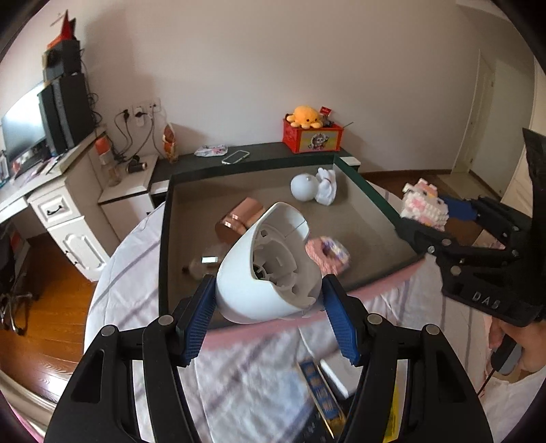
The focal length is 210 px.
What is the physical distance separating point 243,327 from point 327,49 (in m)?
1.456

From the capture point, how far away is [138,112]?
882 millimetres

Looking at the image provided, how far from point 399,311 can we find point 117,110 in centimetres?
139.9

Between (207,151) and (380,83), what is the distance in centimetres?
135.3

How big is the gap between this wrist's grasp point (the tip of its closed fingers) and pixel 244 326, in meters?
0.051

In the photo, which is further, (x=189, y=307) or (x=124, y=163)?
(x=124, y=163)

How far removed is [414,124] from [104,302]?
2311 millimetres

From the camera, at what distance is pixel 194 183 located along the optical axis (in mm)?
303

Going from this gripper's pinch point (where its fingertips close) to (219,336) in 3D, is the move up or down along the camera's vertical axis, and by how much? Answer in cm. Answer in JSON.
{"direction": "down", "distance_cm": 5.8}

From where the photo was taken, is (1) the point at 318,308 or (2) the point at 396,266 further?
(2) the point at 396,266

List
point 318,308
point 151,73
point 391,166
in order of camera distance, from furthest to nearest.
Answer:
point 391,166, point 151,73, point 318,308

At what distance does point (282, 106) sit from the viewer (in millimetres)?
1149

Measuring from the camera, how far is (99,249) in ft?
2.606

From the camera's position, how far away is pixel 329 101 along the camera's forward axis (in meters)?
1.188

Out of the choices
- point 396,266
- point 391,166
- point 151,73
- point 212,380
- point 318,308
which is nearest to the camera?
point 318,308

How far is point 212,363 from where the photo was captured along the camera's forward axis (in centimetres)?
15.9

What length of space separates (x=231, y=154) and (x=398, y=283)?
109.3 centimetres

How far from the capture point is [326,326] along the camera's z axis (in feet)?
0.624

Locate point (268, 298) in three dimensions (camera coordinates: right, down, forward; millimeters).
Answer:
(0, 29, 78)

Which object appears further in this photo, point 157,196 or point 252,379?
point 157,196

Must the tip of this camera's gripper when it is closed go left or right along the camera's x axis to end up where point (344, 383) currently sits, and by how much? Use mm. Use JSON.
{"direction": "right", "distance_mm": 60}

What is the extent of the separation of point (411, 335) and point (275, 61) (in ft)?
4.298

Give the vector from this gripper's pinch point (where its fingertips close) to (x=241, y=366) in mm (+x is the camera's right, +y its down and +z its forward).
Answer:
(-23, 95, 28)

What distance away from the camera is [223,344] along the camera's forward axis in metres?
0.167

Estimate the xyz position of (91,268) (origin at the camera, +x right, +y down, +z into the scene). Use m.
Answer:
(-0.979, 0.246, 0.846)

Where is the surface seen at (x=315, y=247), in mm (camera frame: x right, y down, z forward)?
(52, 26, 226)

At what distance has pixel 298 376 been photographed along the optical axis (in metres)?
0.153
